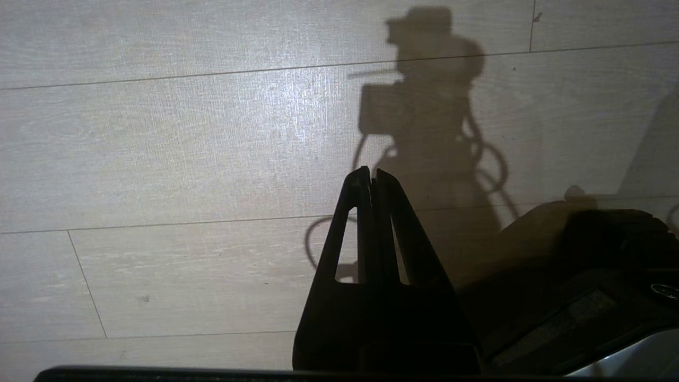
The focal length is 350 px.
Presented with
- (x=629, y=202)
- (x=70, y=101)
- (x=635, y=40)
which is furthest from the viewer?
(x=629, y=202)

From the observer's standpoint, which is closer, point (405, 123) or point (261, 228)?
point (405, 123)

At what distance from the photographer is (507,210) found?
1.614 ft

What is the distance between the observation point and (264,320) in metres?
0.559

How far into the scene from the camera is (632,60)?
42.2 cm

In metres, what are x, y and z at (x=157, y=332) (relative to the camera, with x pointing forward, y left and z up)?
(0.572, 0.307, -0.230)

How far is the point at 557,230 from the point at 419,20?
353mm

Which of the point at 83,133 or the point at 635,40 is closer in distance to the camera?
the point at 635,40

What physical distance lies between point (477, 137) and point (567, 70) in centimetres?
13.2

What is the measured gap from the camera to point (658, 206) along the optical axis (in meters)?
0.487

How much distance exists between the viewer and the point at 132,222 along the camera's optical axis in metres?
0.504

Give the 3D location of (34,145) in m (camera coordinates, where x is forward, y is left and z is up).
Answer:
(0.467, 0.421, 0.067)

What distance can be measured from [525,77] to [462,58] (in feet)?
0.280

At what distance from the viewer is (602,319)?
280 mm

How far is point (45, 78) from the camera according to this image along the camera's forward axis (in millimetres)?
437

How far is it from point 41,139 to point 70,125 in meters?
0.048

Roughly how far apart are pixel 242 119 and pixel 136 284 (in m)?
0.322

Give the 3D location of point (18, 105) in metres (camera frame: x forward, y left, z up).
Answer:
(0.450, 0.425, 0.117)

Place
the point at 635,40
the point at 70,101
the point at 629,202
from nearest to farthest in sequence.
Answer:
1. the point at 635,40
2. the point at 70,101
3. the point at 629,202

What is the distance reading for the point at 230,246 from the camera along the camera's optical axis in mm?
514

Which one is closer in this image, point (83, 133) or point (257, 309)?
point (83, 133)

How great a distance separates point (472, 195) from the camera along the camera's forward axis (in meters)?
0.484

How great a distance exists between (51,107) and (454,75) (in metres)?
0.524
